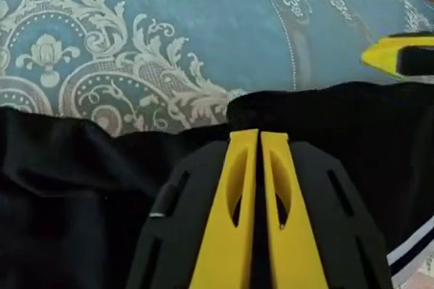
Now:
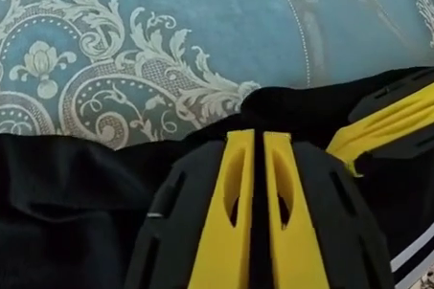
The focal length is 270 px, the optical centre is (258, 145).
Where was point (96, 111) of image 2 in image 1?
[93, 103]
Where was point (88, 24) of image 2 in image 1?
[94, 24]
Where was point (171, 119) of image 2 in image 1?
[162, 116]
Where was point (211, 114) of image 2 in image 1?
[200, 116]
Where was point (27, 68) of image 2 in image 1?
[33, 57]
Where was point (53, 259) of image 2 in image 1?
[38, 233]
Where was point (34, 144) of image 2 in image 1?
[31, 120]
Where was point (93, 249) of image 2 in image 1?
[78, 226]
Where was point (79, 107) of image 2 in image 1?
[77, 98]
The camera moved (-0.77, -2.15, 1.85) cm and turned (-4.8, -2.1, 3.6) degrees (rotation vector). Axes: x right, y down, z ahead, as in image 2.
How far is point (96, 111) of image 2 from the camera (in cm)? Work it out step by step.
Match in image 1: (93, 103)
Lens distortion: too large to triangulate
Depth ~ 23.9 cm
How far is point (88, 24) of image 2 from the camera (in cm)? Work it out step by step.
Match in image 1: (94, 24)
Lens distortion: too large to triangulate
Depth ~ 25.4 cm
